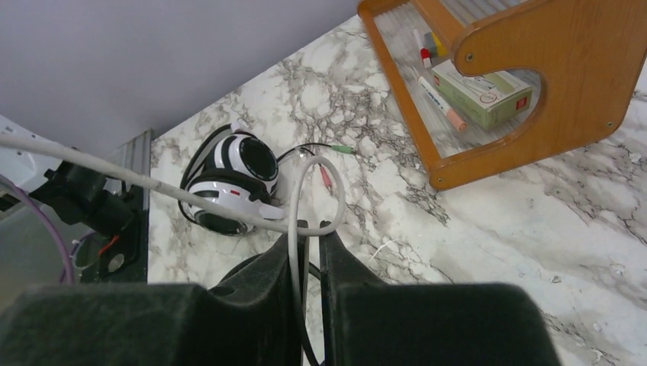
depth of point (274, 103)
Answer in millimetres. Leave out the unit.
633
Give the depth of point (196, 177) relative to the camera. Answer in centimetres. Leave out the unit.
40.4
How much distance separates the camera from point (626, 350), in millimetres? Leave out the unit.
234
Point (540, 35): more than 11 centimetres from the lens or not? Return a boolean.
true
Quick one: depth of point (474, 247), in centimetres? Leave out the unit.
32.0
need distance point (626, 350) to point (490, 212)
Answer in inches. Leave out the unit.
5.6
